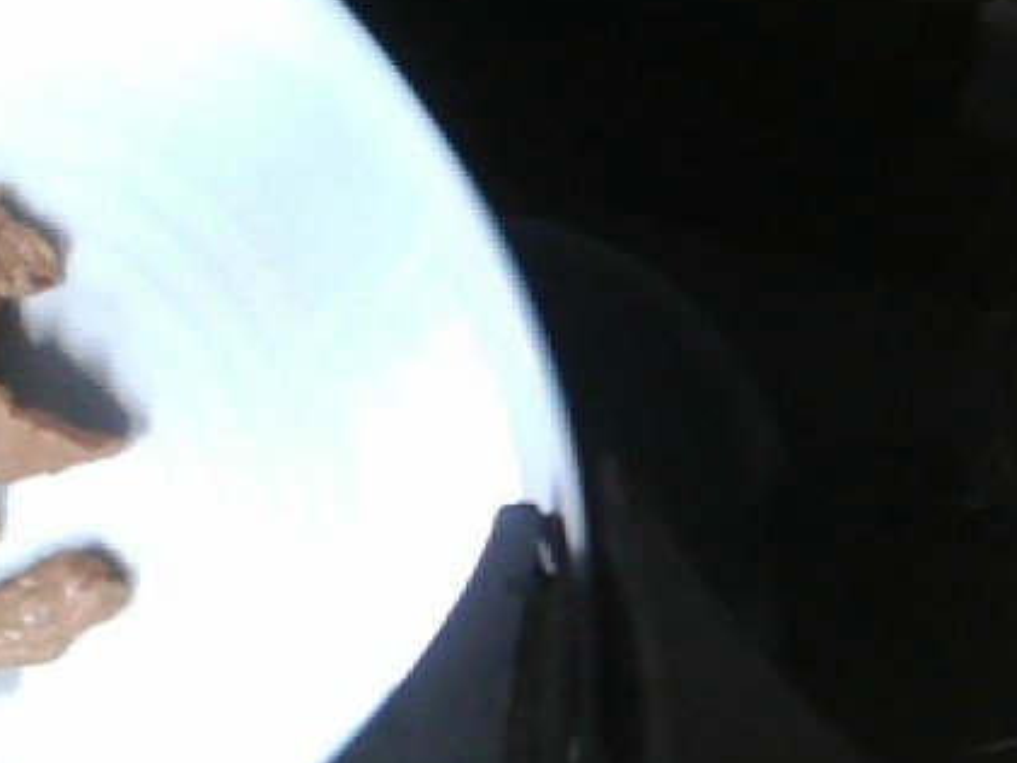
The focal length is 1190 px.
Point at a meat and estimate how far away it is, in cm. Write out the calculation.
Location: (30, 616)
Edge pixels: (24, 573), (64, 648)
Apparent size = √((64 − 24)² + (648 − 573)²) = 85 px
True size ≈ 1.1 cm
Depth = focal length × true size / apparent size = 1190 × 1.1 / 85 = 15.4 cm
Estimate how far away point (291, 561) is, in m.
0.14
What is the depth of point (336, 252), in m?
0.14
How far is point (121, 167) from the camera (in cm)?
14.7
